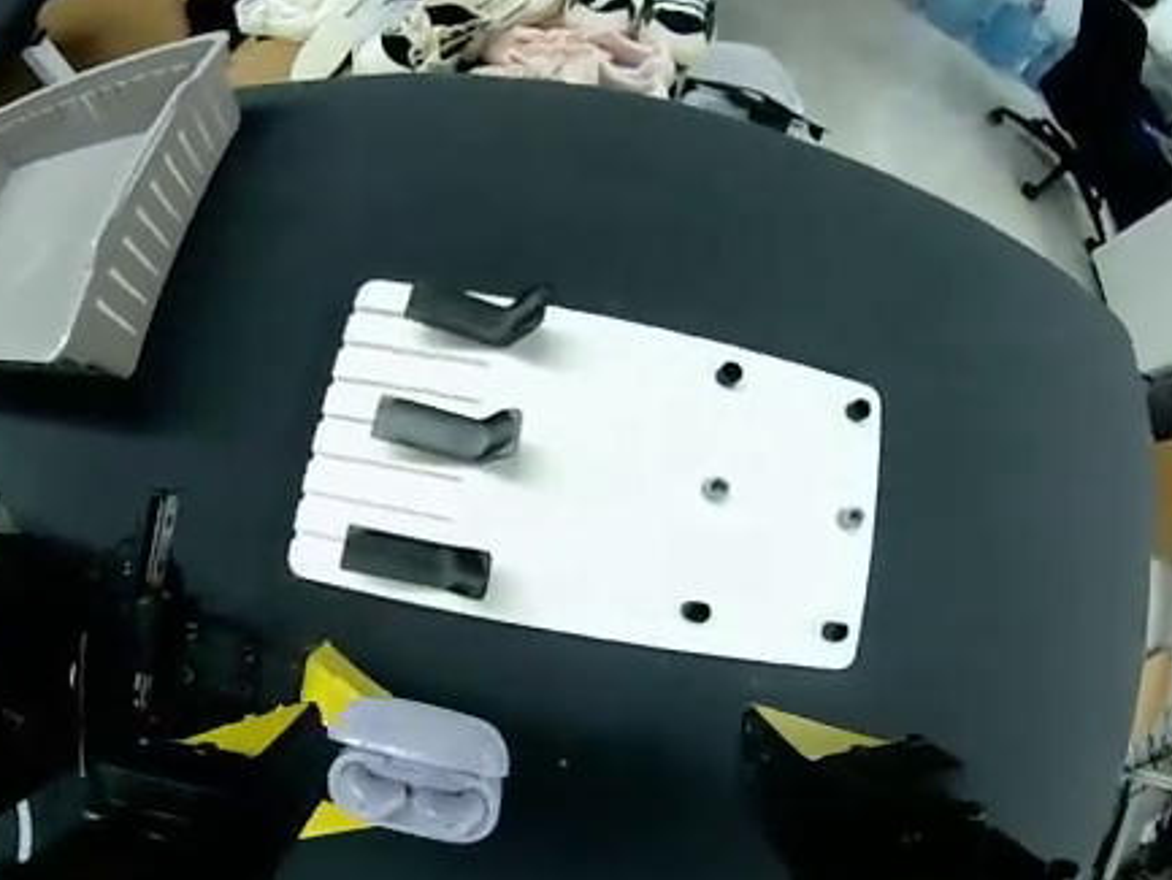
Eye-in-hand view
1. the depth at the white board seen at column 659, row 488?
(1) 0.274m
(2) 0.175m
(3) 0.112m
1
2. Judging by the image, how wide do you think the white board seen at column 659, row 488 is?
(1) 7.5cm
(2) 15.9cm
2
